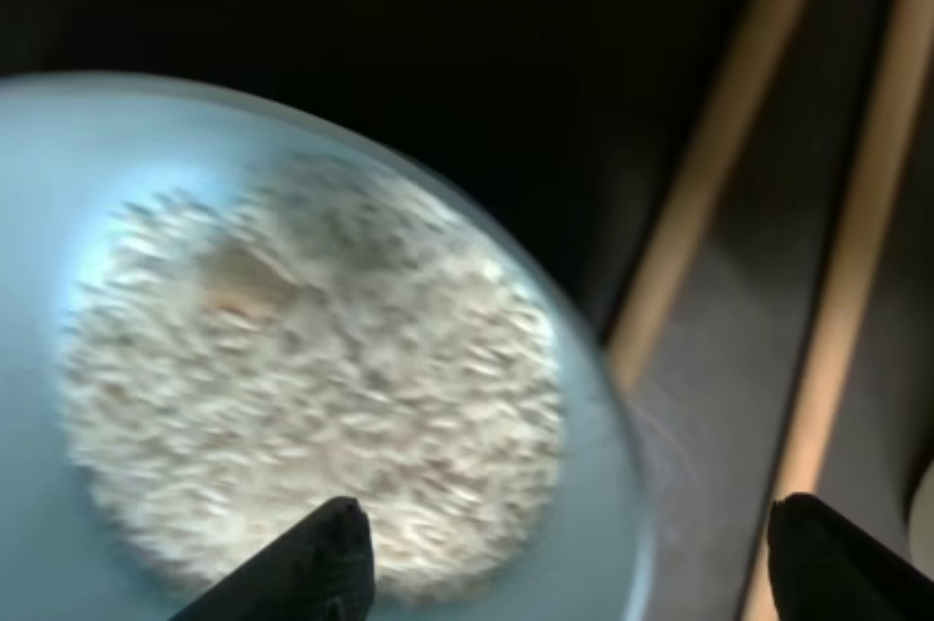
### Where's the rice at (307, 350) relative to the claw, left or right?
left

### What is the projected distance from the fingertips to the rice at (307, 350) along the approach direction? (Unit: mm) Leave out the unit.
38

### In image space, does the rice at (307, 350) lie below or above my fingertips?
above

